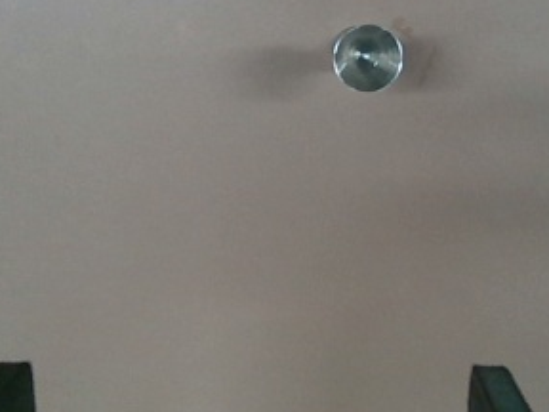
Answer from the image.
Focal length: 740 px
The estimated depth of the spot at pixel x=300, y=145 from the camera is 636 millimeters.
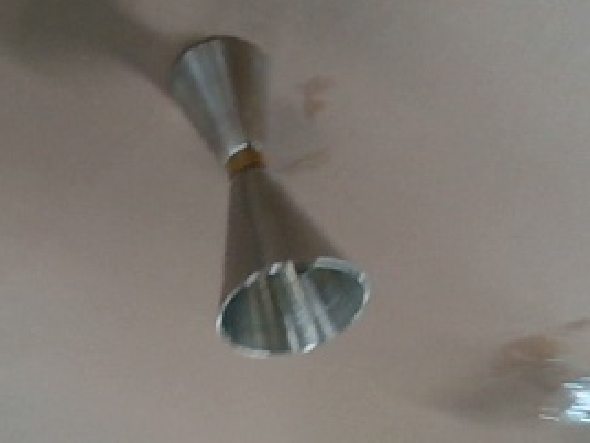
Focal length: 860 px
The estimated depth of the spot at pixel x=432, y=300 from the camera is 494 millimeters.
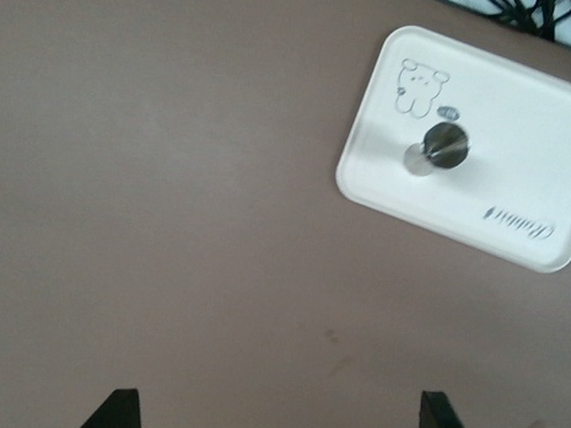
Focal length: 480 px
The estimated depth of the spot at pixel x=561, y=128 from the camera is 567 millimeters.
